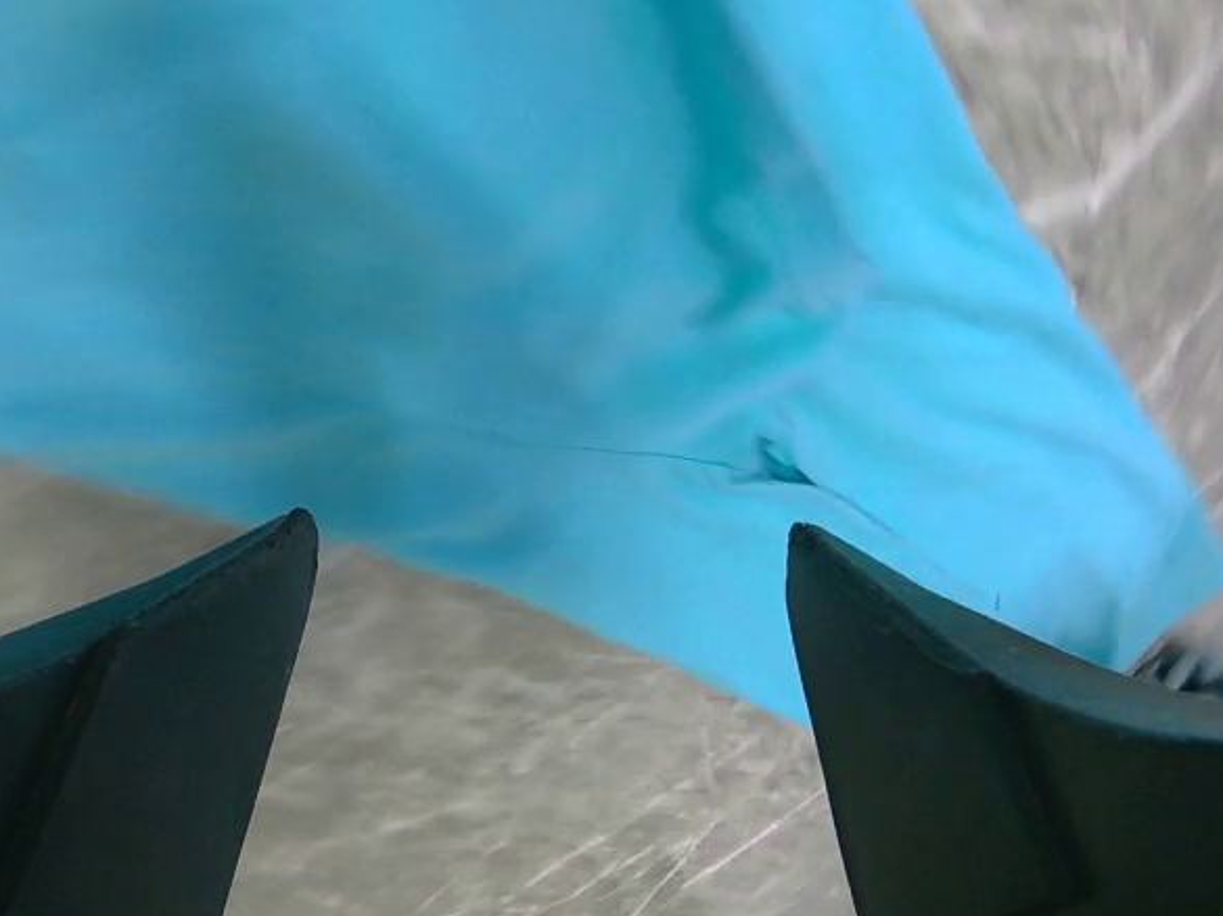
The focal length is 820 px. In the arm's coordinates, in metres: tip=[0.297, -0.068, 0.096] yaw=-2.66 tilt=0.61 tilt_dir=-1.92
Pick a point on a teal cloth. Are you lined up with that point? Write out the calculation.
Teal cloth: pixel (575, 266)
Going straight down, the gripper lands at: (413, 370)
Offset right in the picture ≈ 0.047 m
Offset up in the picture ≈ 0.023 m
Picture right, in the arm's axes = (cos(yaw), sin(yaw)) = (cos(-2.66), sin(-2.66)) = (-0.886, -0.463)
Picture up, in the arm's axes = (-sin(yaw), cos(yaw)) = (0.463, -0.886)
Move = offset right · picture right + offset up · picture up = 0.047 · (-0.886, -0.463) + 0.023 · (0.463, -0.886) = (-0.031, -0.042) m
Target = tip + move = (0.297, -0.068) + (-0.031, -0.042) = (0.266, -0.110) m
Length of the move = √((-0.031)² + (-0.042)²) = 0.052 m
Lined up (within 0.02 m)? 0.052 ≥ 0.02, so no
